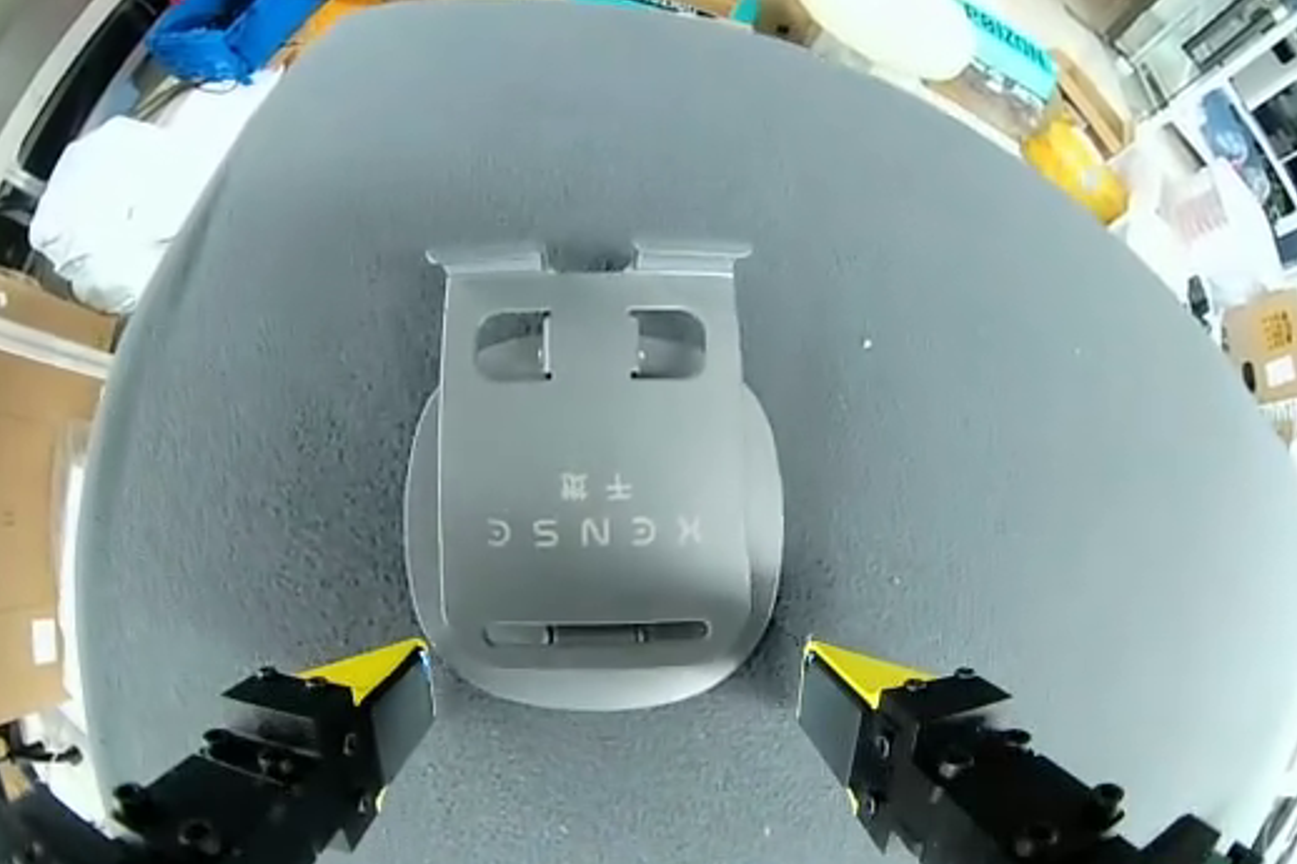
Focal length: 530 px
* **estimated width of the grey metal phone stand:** 8.3 centimetres.
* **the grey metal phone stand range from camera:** 9.6 centimetres.
